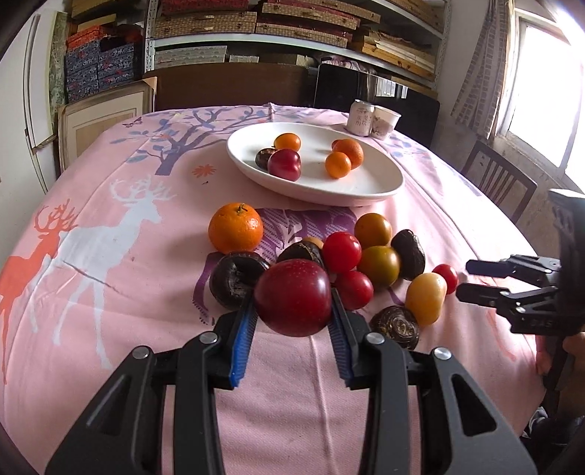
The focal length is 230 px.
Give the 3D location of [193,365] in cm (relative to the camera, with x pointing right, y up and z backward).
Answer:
(-3.2, -4.1, -6.1)

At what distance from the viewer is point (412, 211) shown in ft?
0.96

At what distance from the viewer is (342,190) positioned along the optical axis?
0.29 metres

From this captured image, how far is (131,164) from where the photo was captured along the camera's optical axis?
0.920 ft

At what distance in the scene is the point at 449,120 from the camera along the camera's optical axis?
1.22 meters

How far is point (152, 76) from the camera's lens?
31.61 inches

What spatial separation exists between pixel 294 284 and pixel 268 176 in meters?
0.15

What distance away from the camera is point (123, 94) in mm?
757

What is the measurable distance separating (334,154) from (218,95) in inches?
41.39

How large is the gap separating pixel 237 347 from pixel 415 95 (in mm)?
1672

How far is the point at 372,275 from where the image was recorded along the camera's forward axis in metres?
0.17

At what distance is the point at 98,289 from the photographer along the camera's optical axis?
0.443ft

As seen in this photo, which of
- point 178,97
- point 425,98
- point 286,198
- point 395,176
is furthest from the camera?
point 425,98

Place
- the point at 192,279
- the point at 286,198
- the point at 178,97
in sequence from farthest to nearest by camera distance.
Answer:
the point at 178,97, the point at 286,198, the point at 192,279

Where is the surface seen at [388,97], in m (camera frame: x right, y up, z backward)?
(0.597, 0.866, -1.135)

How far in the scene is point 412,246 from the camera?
17.3 cm

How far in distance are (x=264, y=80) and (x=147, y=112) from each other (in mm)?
634

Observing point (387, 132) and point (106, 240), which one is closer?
point (106, 240)

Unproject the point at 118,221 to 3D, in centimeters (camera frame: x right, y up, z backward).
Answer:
(-18.5, 1.8, -19.3)

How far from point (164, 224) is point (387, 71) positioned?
5.424 feet

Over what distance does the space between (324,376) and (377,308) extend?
0.238 feet

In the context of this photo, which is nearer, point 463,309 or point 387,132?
point 463,309

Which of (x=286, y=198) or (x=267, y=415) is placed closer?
(x=267, y=415)
